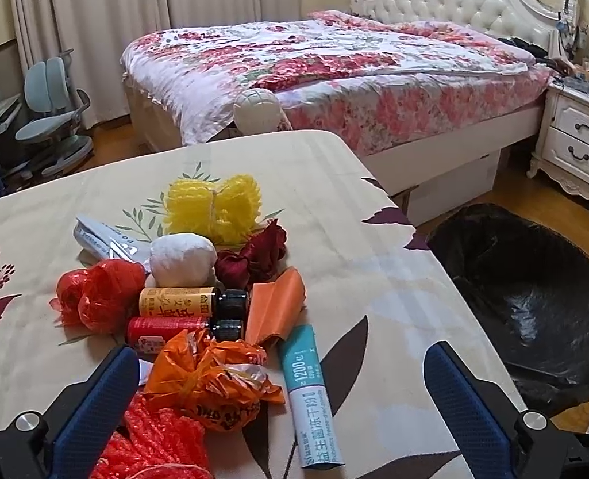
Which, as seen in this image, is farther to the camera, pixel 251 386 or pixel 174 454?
pixel 251 386

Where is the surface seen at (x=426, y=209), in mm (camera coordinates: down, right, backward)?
(-116, 502, -1290)

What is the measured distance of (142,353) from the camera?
0.19 metres

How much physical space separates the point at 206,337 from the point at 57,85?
2.54 metres

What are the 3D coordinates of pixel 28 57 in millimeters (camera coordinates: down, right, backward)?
(-1378, -1954, -1817)

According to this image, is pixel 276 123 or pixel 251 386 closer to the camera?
pixel 251 386

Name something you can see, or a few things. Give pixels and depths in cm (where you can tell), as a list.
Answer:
- desk chair (52, 108): 194.1 cm
- yellow net (216, 209)
- crumpled orange wrapper (213, 384): 14.1 cm
- white paper wad (184, 260): 21.3 cm
- teal-and-white tube (314, 401): 16.3 cm

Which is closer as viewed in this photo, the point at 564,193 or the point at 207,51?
the point at 207,51

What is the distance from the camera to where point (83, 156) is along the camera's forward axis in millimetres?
2047

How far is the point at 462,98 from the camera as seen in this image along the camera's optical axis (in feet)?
3.28

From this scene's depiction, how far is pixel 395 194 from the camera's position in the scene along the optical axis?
1.06 m

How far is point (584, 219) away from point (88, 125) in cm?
340.3

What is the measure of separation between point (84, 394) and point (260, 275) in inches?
6.60

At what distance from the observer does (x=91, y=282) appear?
0.623ft

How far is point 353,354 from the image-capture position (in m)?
0.20

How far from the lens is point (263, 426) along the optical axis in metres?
0.16

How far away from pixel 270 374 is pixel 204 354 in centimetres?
4.8

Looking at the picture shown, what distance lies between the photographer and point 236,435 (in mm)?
159
